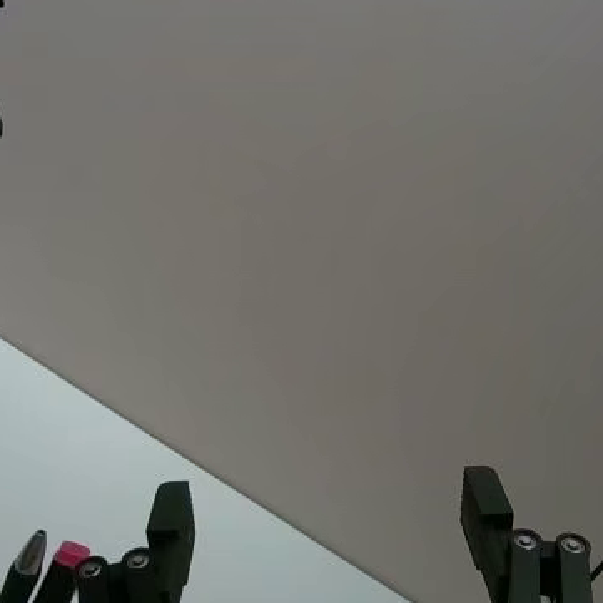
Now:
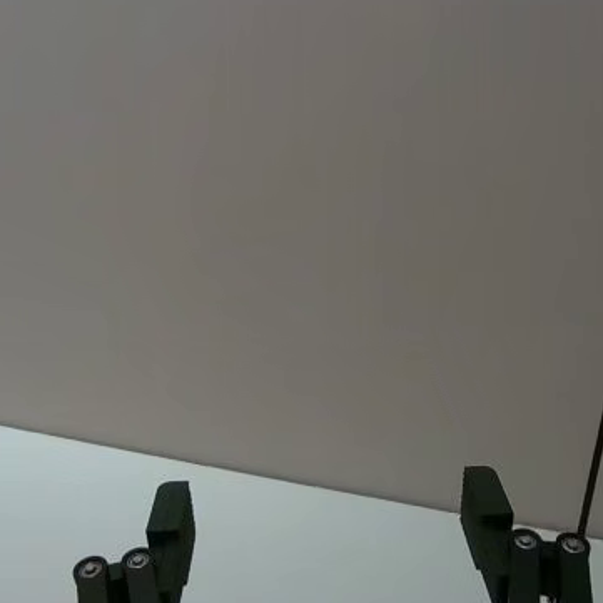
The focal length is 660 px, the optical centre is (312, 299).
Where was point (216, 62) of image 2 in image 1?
[417, 213]
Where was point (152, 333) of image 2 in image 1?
[250, 375]
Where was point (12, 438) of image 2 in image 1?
[86, 400]
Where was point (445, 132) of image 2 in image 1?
[571, 355]
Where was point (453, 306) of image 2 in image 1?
[508, 472]
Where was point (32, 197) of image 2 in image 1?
[198, 226]
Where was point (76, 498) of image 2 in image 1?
[137, 485]
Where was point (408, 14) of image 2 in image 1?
[590, 262]
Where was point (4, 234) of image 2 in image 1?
[156, 240]
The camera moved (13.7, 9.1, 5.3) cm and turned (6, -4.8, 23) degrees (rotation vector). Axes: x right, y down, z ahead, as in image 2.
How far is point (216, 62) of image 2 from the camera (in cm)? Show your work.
Match in image 1: (417, 213)
Lens distortion: small
Corrected for the turn = (417, 213) rotated by (-6, 4.8, -23) degrees = (443, 235)
Parallax in x = 443 − 216 = 227 px
Pixels from centre = 443 − 312 = 131 px
Depth = (focal length × move right − pixels from centre × move ahead) ÷ parallax = (660 × 13.7 − 131 × 5.3) ÷ 227 = (9042 − 694.3) ÷ 227 = 8347.7 ÷ 227 = 36.8 cm
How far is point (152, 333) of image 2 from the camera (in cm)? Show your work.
Match in image 1: (250, 375)
Lens distortion: small
Corrected for the turn = (250, 375) rotated by (-6, 4.8, -23) degrees = (352, 452)
Parallax in x = 352 − 152 = 200 px
Pixels from centre = 352 − 312 = 40 px
Depth = (focal length × move right − pixels from centre × move ahead) ÷ parallax = (660 × 13.7 − 40 × 5.3) ÷ 200 = (9042 − 212) ÷ 200 = 8830 ÷ 200 = 44.1 cm
